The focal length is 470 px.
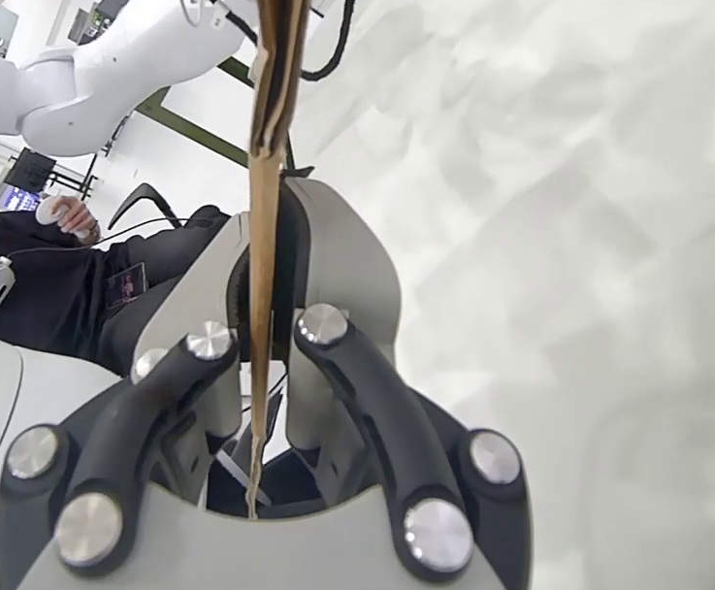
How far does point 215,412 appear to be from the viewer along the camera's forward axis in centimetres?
8.6

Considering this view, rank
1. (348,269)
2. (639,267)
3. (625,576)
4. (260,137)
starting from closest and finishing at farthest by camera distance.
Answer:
(260,137)
(348,269)
(625,576)
(639,267)

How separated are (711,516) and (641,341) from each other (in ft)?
0.211

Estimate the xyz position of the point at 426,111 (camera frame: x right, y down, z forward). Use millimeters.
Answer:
(52, -146, 369)

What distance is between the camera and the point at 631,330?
0.218m

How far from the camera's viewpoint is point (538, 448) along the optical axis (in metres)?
0.235

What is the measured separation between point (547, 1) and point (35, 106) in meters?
0.467

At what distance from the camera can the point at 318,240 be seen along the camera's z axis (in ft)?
0.330

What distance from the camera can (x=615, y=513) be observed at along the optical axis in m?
0.205

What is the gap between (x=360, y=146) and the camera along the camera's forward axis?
0.433 m

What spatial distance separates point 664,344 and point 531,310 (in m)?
0.062

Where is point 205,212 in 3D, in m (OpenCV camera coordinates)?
(-0.377, -0.189, 1.057)

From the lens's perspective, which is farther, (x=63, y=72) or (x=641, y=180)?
(x=63, y=72)

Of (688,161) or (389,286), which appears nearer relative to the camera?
(389,286)

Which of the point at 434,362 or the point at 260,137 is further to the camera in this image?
the point at 434,362

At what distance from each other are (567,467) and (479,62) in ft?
0.864

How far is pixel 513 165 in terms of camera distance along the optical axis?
0.944 feet

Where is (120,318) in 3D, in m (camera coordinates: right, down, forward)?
(-0.522, 0.061, 0.953)

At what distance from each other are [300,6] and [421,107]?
1.078ft

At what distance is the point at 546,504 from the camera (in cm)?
22.7

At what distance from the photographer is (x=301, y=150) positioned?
539mm

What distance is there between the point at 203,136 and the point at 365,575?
0.726 meters

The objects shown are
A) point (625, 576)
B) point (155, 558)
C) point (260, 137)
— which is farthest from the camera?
point (625, 576)
